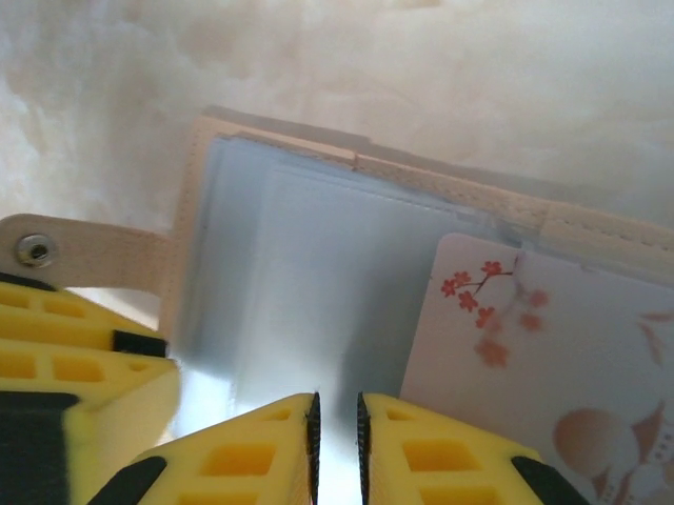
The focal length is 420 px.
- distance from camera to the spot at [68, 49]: 0.169 m
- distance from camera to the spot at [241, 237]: 0.123 m
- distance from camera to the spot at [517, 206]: 0.085 m
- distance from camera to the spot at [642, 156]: 0.073 m
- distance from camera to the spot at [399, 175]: 0.097 m
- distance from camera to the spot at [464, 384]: 0.085 m
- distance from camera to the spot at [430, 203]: 0.093 m
